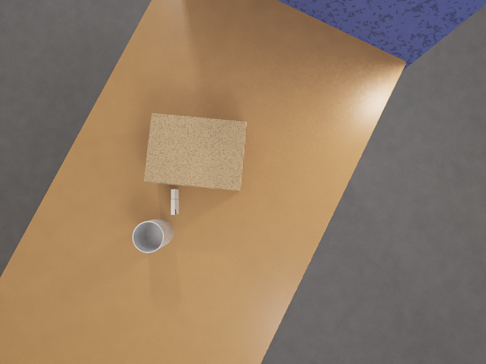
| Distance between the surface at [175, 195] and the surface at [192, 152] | 10.6 cm |
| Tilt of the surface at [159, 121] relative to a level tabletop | 0° |
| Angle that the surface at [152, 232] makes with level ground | 0° |
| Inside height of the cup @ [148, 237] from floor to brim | 6.4 cm |
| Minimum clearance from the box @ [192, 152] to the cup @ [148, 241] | 7.4 cm |
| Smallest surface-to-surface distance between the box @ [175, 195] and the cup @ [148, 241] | 2.1 cm |
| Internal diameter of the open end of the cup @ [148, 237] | 5.6 cm |
